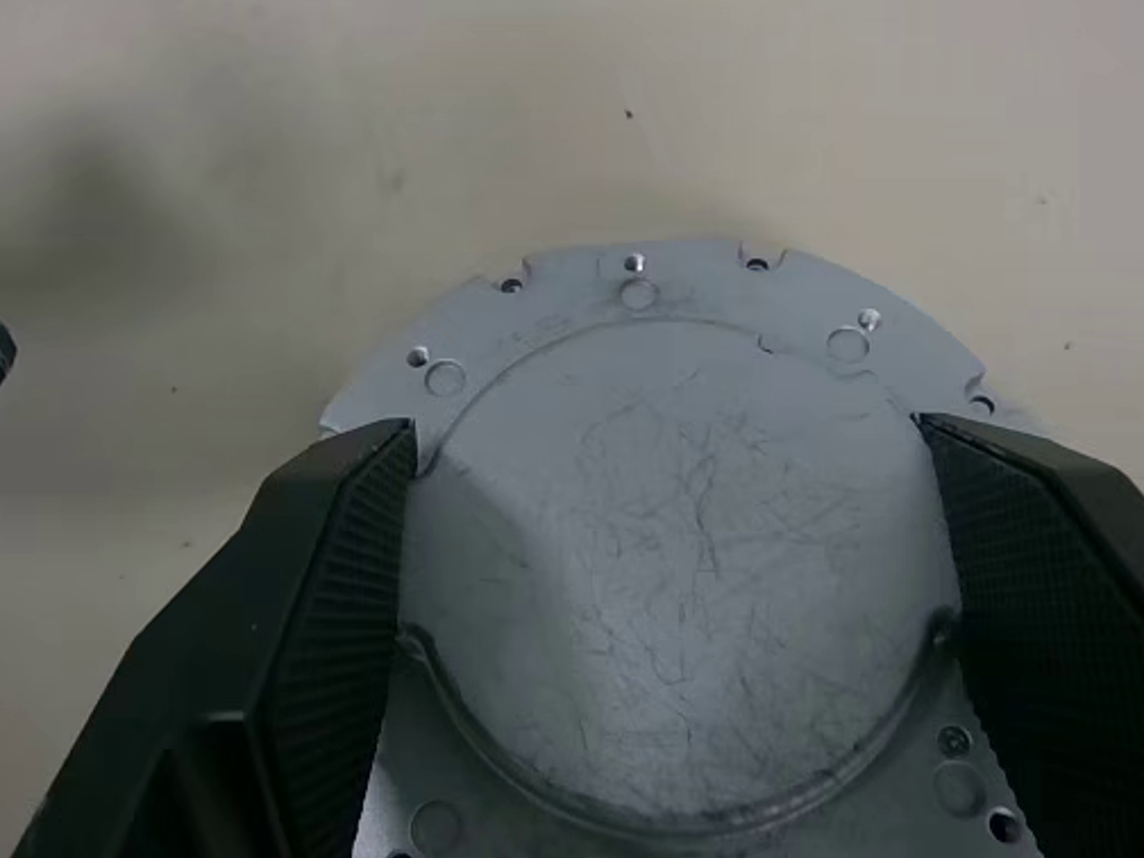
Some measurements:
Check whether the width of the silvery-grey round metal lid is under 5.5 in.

Yes

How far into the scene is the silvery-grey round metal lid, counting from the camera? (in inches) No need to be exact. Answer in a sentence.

The camera is 3 in from the silvery-grey round metal lid.

